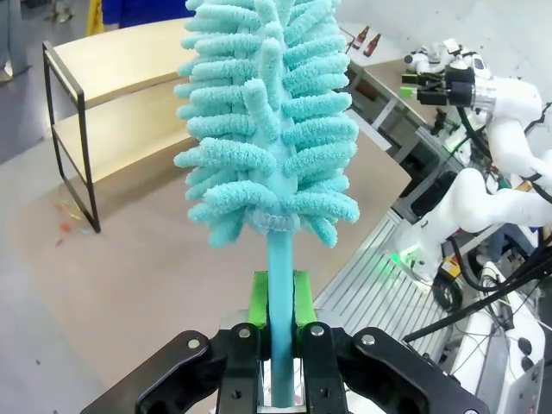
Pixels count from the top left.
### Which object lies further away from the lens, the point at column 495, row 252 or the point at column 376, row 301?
The point at column 495, row 252.

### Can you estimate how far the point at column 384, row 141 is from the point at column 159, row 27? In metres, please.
1.884 metres.

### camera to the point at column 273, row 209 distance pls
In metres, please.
0.113 metres.

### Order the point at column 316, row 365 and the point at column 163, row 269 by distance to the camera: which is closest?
The point at column 316, row 365.

